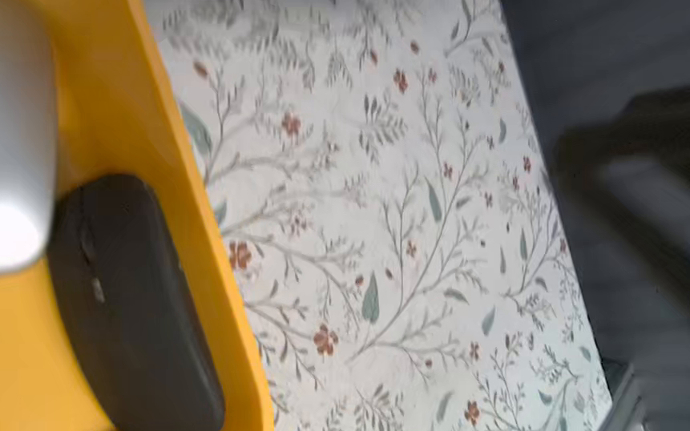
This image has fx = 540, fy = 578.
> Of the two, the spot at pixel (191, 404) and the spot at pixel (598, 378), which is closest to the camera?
the spot at pixel (191, 404)
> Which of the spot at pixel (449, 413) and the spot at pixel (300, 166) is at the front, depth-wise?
the spot at pixel (300, 166)
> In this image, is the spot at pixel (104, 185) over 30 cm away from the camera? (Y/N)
N
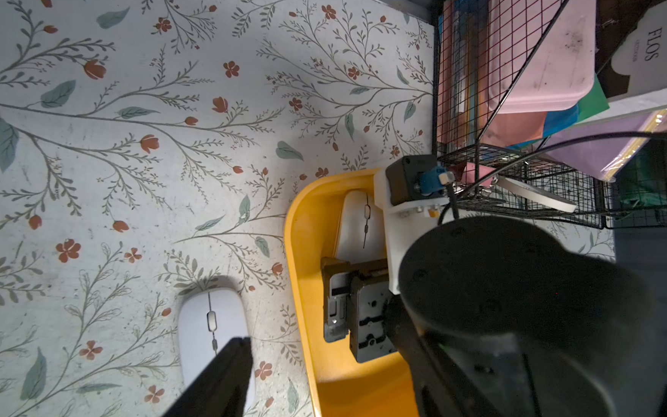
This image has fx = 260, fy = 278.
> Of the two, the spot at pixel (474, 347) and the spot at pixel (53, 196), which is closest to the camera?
the spot at pixel (474, 347)
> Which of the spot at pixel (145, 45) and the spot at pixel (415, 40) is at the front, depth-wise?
the spot at pixel (145, 45)
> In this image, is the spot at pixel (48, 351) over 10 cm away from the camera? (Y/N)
Y
